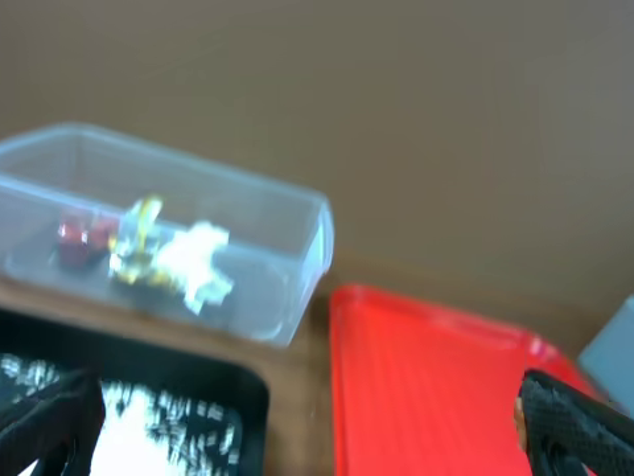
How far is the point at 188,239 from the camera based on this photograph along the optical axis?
0.35m

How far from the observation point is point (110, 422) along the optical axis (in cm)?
28.1

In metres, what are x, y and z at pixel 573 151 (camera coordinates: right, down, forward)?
(0.369, -0.124, 0.615)

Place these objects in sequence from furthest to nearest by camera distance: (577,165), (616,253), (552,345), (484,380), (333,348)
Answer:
1. (616,253)
2. (577,165)
3. (552,345)
4. (484,380)
5. (333,348)

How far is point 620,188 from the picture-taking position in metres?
0.64

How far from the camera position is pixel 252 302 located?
0.38 metres

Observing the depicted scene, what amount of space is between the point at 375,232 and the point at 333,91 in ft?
0.70

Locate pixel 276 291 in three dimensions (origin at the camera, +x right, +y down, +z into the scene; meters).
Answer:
(-0.035, 0.046, 0.372)

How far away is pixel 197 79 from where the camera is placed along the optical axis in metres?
0.55

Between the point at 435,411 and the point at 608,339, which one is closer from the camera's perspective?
the point at 435,411

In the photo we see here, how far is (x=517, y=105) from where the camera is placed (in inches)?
22.99

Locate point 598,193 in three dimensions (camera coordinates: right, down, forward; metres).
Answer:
(0.424, -0.067, 0.644)

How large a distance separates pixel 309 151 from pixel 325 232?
19.7 cm

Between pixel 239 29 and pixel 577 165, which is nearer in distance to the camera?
pixel 239 29

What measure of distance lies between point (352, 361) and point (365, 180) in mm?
286

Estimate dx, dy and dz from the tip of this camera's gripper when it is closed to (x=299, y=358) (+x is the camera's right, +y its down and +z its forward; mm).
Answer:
(-15, 79, 304)

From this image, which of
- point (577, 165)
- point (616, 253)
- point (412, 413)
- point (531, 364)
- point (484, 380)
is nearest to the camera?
point (412, 413)

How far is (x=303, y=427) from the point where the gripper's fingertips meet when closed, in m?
0.26

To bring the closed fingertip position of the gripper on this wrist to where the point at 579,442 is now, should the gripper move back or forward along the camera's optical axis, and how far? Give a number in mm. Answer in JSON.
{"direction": "back", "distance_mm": 21}

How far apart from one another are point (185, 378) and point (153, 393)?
2.6 centimetres

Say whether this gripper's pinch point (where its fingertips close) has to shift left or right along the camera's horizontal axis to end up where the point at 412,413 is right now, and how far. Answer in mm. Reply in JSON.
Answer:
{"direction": "right", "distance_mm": 86}

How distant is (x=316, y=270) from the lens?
36.0 centimetres

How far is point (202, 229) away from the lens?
47.1 cm

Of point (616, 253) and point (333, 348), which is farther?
point (616, 253)

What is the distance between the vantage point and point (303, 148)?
593 mm

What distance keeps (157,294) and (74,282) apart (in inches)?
2.95

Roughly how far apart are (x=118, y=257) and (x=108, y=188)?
18.6 centimetres
